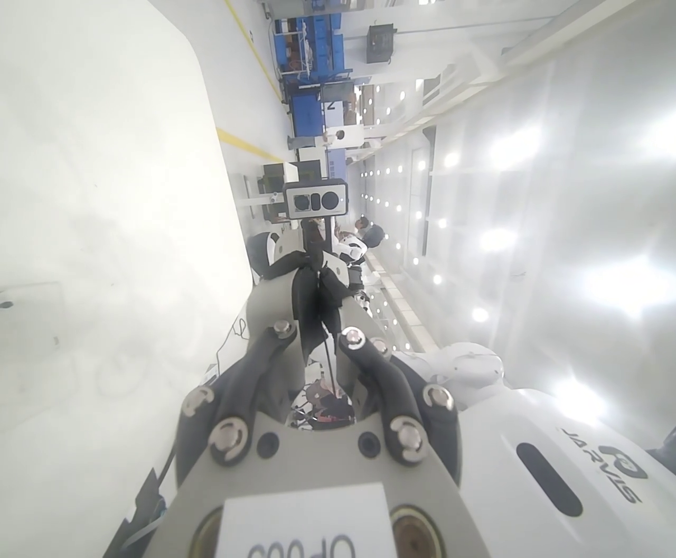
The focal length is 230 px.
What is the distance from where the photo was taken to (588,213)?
289.6 cm

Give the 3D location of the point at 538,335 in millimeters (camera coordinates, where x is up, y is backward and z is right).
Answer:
(-893, -3589, 3252)

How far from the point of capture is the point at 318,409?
3814 millimetres

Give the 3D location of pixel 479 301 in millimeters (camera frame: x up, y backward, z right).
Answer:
(-473, -4595, 3020)

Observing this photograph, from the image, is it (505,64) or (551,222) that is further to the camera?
(505,64)

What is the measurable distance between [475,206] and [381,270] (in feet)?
10.51

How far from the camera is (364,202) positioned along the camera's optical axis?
7456 mm

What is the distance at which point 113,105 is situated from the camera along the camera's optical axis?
29.9 centimetres

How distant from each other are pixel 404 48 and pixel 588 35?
2815mm

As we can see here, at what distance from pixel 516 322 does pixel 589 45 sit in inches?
145.34

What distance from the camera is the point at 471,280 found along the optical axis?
475.2 cm

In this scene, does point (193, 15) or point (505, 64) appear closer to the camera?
point (193, 15)

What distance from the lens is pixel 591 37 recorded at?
2799 millimetres

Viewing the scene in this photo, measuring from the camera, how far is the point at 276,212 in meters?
3.34

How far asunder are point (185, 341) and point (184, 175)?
301 mm

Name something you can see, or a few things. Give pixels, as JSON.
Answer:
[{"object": "zip tie", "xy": [328, 350]}]

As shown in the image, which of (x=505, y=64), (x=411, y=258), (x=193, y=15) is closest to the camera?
(x=193, y=15)

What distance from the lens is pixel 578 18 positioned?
2762 mm
